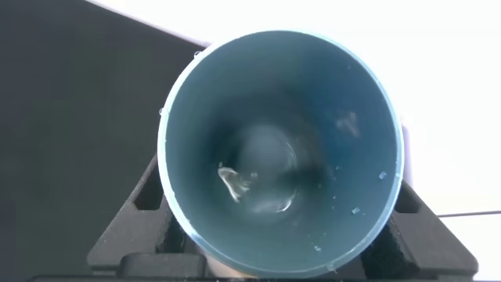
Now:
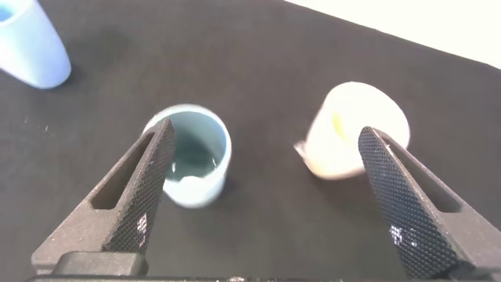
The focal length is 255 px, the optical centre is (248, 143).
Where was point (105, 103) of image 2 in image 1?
out of view
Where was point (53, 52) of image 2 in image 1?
out of view
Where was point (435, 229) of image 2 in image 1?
on the gripper
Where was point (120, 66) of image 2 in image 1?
out of view
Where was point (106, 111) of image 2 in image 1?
out of view
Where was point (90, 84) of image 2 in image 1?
out of view
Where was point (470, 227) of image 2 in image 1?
on the gripper
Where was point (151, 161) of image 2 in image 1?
on the gripper
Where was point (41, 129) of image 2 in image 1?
out of view
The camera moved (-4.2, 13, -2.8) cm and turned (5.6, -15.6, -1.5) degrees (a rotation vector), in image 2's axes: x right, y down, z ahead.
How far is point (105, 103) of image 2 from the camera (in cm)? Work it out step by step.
Same point in image 1: out of view, so can't triangulate
Depth ≈ 32.0 cm
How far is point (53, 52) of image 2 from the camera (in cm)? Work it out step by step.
Same point in image 1: out of view, so can't triangulate
Depth ≈ 28.7 cm
